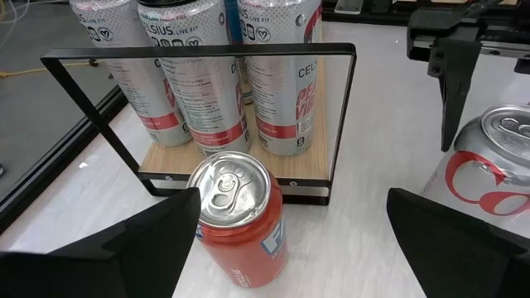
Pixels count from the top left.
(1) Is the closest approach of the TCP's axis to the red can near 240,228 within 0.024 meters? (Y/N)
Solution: N
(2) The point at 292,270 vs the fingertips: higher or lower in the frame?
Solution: Lower
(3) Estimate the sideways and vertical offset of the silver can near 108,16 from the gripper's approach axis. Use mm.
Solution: Left: 121 millimeters and up: 81 millimeters
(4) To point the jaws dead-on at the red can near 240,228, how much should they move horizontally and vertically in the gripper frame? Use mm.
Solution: Left: 25 millimeters and down: 38 millimeters
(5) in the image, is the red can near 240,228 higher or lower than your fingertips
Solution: Lower
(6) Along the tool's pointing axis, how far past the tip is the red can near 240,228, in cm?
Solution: 3.2 centimeters
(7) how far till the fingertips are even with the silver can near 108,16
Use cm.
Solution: 10.8 centimeters
